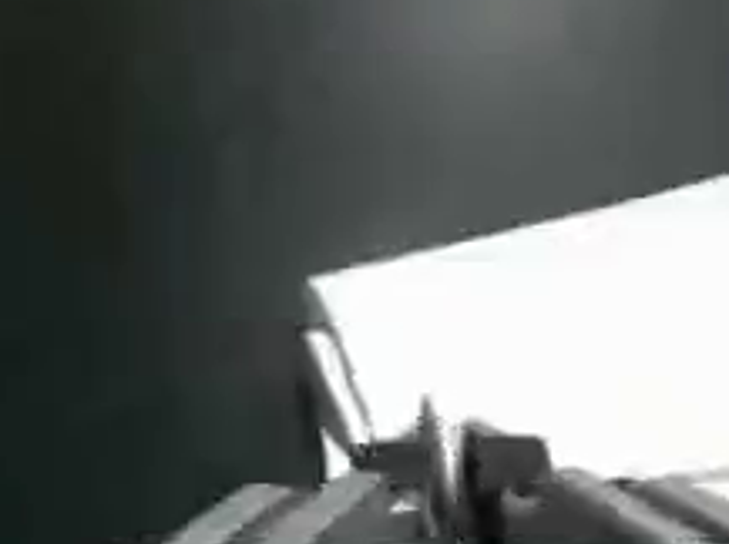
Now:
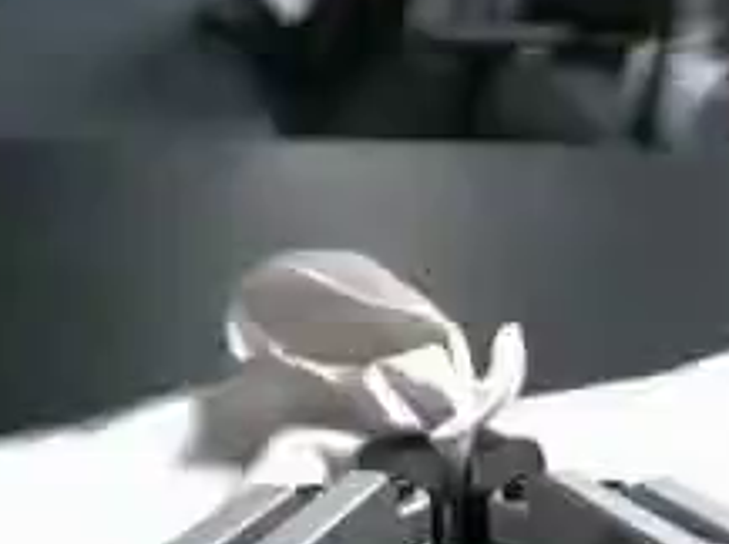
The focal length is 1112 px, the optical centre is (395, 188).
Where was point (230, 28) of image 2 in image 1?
out of view
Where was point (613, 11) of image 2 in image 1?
out of view
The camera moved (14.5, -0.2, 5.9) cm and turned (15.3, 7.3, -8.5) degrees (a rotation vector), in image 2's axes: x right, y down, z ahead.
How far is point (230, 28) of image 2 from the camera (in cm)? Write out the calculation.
Same point in image 1: out of view, so can't triangulate
Depth by eye: about 391.5 cm
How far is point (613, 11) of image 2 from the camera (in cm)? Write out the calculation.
Same point in image 1: out of view, so can't triangulate
Depth by eye: about 399.9 cm
